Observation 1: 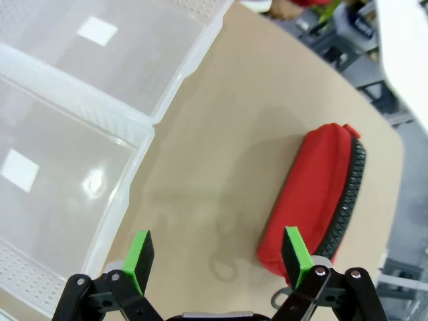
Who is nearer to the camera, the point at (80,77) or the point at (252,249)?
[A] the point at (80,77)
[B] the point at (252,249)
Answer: [A]
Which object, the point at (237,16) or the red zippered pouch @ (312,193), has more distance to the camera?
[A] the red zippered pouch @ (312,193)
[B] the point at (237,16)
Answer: [B]
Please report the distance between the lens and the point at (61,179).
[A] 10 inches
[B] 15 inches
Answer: [A]
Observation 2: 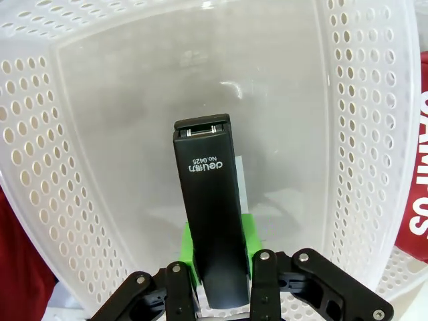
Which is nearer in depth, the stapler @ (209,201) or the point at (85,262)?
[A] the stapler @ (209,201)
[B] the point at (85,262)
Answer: [A]
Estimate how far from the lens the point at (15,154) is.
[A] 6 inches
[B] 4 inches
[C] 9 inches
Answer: [B]
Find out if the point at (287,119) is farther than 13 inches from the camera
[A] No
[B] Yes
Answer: [A]
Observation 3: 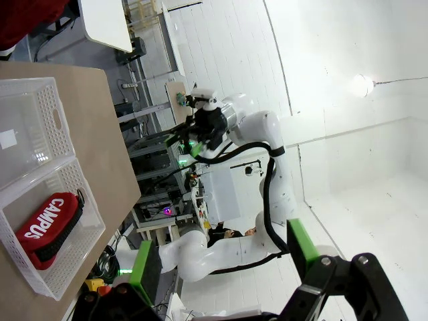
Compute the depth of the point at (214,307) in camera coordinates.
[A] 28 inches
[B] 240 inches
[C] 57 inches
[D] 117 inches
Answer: [D]
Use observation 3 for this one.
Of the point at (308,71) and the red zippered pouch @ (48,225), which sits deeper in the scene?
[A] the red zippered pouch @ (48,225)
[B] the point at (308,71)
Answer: [B]
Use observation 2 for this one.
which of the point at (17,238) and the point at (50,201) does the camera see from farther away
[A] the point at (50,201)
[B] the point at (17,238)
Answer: [B]
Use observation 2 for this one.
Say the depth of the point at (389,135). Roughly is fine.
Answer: 5 inches.
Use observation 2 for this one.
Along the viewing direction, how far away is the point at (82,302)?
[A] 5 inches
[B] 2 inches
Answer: [A]
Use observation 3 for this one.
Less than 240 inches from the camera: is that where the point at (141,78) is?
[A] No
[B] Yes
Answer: [B]
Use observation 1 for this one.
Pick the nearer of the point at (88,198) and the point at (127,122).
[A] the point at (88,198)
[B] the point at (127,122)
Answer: [B]
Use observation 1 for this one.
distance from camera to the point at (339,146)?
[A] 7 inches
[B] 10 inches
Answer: [B]
